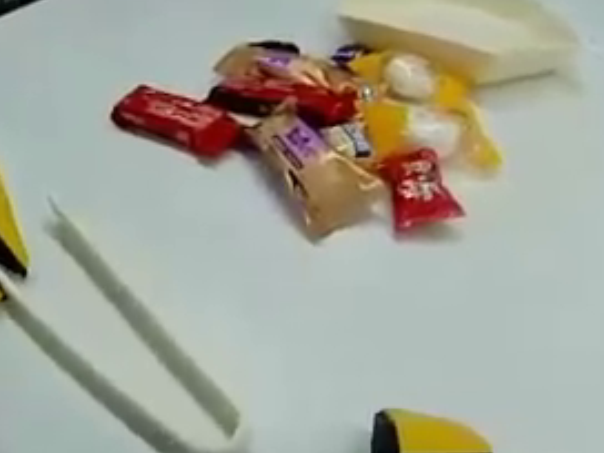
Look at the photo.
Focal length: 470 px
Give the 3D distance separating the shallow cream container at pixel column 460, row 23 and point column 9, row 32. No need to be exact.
52cm
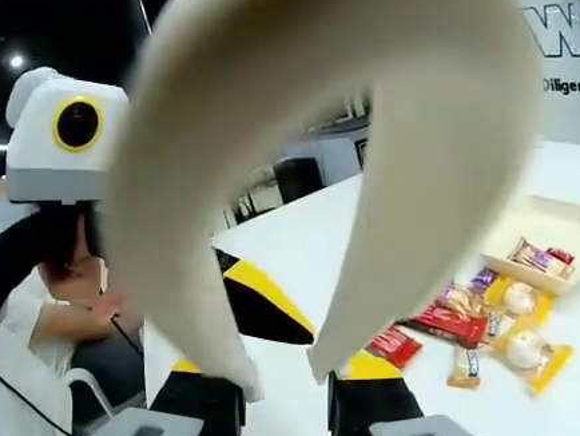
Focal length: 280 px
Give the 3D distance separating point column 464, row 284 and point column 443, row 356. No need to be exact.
10cm
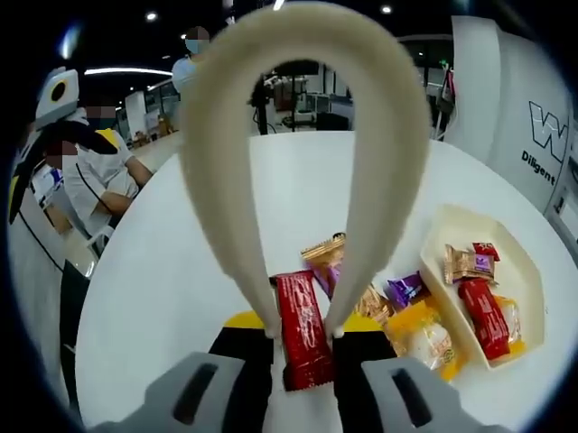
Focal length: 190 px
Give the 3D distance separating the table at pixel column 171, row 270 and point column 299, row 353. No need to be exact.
15cm
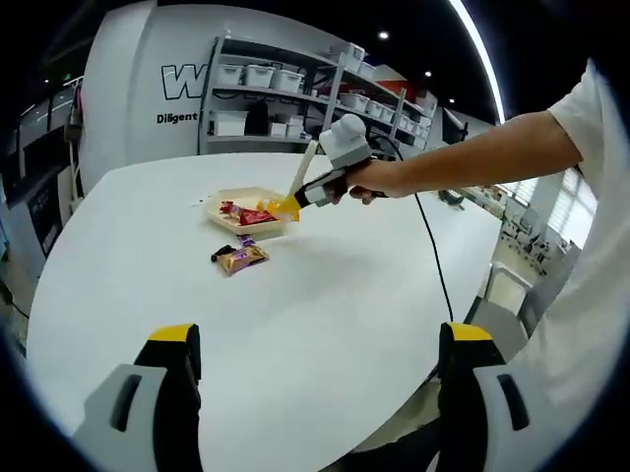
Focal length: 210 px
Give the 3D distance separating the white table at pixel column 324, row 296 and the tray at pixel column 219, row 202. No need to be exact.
36cm
